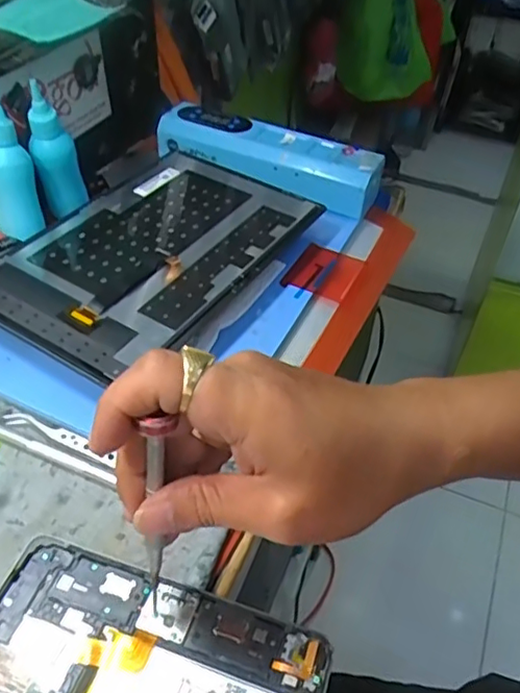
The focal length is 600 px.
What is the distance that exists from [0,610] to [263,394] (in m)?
0.185

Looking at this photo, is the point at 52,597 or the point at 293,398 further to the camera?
the point at 52,597

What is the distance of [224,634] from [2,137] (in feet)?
1.232

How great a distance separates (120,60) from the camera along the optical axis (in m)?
0.563

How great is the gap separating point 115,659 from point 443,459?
0.588 feet

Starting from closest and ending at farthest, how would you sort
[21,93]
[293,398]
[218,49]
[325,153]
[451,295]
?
[293,398]
[21,93]
[325,153]
[218,49]
[451,295]

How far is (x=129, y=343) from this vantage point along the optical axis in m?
0.381

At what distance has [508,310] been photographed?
1069 millimetres

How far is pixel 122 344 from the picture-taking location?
0.380 metres

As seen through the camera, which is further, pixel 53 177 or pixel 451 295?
pixel 451 295

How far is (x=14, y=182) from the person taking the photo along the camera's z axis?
0.465m

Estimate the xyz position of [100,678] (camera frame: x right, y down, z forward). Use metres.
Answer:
(-0.073, 0.153, 0.279)

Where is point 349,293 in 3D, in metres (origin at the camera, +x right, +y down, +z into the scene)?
(0.077, -0.046, 0.519)

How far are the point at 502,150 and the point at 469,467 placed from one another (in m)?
2.550

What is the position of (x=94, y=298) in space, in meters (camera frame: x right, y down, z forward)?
(-0.111, -0.032, 0.407)

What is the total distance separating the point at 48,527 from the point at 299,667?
0.152m

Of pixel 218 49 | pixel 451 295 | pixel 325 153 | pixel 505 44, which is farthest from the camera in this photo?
pixel 505 44

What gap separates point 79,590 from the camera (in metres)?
0.306

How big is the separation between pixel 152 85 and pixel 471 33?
185.9 centimetres

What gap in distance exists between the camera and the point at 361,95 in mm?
1683

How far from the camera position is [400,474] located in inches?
9.81

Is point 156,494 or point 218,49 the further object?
point 218,49

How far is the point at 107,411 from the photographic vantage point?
22.5 cm
